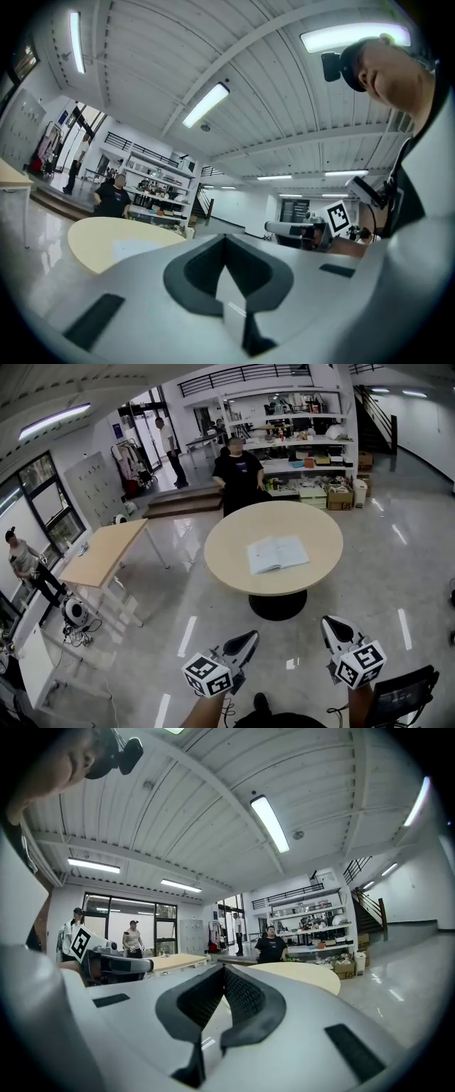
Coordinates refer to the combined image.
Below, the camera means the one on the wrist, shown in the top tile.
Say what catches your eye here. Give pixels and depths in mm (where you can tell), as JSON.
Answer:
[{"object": "book", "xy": [136, 247], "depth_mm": 528}, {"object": "table", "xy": [93, 238]}]

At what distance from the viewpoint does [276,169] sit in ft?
12.299

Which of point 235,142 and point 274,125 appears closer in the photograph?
point 274,125

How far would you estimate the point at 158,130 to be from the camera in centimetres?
270.5

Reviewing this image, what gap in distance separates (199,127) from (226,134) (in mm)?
698

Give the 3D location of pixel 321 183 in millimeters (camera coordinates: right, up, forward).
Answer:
(4010, -23, 3620)

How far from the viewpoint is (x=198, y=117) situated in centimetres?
165.7

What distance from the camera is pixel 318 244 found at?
0.511 feet

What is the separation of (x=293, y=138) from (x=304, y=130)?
283 millimetres

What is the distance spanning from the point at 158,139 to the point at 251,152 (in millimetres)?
2730

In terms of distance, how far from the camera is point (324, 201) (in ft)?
15.481

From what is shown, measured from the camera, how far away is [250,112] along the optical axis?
172.0 centimetres

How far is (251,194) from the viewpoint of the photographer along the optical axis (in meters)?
5.639

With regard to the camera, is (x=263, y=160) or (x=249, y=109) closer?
(x=249, y=109)

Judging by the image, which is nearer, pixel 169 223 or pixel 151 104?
pixel 151 104

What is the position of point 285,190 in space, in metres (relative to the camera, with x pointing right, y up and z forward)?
(3.125, -0.441, 5.207)

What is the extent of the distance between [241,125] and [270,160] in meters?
1.667

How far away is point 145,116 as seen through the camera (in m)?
2.233
